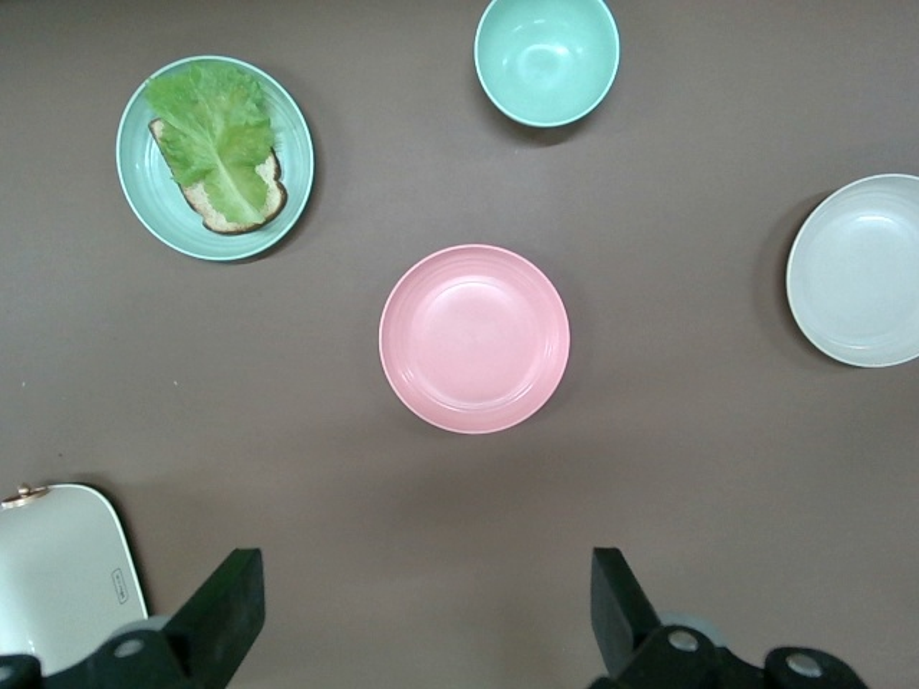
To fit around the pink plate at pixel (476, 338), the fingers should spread 19.9cm.
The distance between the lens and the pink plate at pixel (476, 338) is 59.3cm.
